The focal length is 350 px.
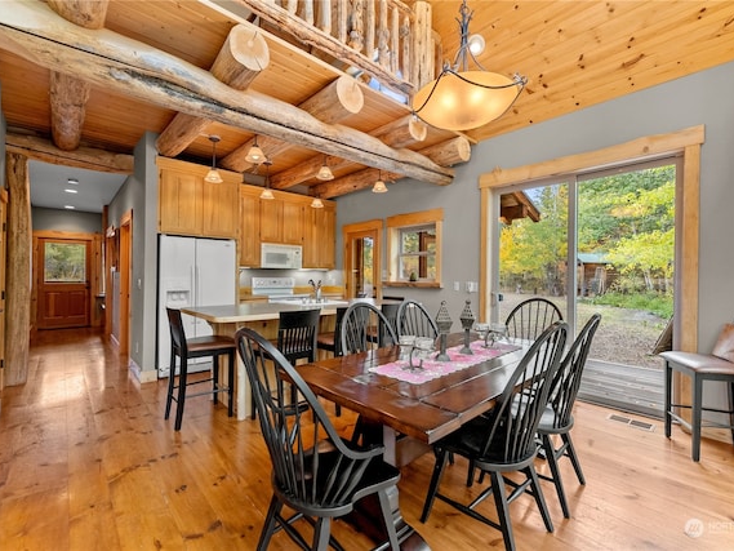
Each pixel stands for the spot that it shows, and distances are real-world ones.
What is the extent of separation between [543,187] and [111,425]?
182 inches

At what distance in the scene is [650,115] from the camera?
2.98 metres

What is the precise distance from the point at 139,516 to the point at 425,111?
8.63 feet

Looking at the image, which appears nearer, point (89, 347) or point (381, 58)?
point (381, 58)

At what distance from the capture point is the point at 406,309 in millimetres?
3029

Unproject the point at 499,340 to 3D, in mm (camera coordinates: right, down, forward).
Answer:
(1013, 492, 2664)

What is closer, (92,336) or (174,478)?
(174,478)

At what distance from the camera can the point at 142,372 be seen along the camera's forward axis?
393cm

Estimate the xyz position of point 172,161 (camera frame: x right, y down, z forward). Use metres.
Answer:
(-2.33, -1.36, 4.18)

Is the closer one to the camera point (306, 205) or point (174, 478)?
point (174, 478)

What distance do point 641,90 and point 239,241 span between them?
469 cm

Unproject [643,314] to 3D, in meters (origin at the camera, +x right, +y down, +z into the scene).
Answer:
(2.57, 0.36, 3.25)

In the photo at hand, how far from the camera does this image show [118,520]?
172cm

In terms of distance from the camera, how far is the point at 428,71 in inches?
134

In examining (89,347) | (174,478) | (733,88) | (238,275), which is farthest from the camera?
(89,347)

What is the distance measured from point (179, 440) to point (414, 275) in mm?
3455

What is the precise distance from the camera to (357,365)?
1908 millimetres

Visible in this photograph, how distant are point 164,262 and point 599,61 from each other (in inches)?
189

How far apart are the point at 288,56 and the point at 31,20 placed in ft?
4.63

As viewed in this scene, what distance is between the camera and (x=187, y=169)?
4.33m

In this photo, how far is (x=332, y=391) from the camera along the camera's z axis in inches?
59.0

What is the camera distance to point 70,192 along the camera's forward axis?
6.24 m

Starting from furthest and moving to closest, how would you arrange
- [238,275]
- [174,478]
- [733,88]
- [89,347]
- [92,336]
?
[92,336], [89,347], [238,275], [733,88], [174,478]
